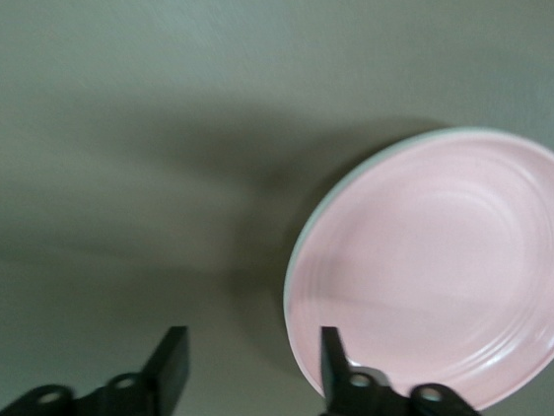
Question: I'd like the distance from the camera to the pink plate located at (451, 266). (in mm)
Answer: 249 millimeters

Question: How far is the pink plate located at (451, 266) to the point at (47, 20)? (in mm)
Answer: 270 millimeters

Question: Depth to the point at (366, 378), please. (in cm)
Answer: 11.5 centimeters

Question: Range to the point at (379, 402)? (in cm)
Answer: 10.8 centimeters

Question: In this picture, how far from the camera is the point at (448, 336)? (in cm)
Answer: 26.7 centimeters

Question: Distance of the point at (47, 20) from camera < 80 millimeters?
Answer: no

